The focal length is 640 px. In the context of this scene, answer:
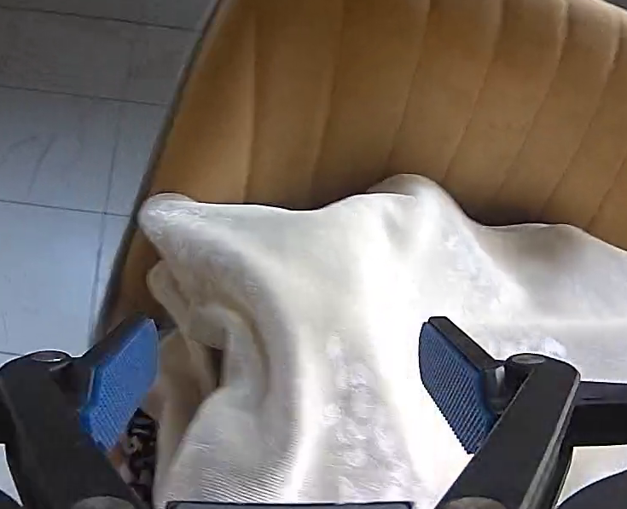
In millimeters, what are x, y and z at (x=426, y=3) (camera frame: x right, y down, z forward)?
(75, -161, 389)

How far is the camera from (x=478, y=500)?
0.223ft

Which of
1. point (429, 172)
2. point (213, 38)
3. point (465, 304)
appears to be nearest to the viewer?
point (465, 304)

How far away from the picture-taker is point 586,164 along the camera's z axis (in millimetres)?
467

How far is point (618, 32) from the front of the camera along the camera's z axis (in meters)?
0.421

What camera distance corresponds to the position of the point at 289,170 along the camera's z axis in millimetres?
429

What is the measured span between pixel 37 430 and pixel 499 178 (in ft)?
1.405

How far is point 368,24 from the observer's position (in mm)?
390

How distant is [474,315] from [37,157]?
1.045m

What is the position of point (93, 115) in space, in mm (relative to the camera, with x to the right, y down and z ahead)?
(-449, -277, 1233)

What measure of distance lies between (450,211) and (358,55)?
11.6 cm

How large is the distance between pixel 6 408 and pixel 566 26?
43.5cm

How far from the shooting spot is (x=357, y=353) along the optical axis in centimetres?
26.2

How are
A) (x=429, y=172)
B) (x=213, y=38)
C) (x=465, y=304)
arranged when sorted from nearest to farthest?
(x=465, y=304) → (x=213, y=38) → (x=429, y=172)

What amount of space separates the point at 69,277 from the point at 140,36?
26.42 inches

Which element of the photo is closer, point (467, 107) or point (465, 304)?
point (465, 304)

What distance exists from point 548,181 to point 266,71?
9.13 inches

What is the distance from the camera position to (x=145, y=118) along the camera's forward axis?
1275 millimetres

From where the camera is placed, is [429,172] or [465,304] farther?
[429,172]

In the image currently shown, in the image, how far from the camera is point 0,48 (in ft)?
4.143

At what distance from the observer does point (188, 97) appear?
1.274 feet

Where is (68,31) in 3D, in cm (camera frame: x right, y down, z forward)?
(-57.3, -51.3, 135.7)
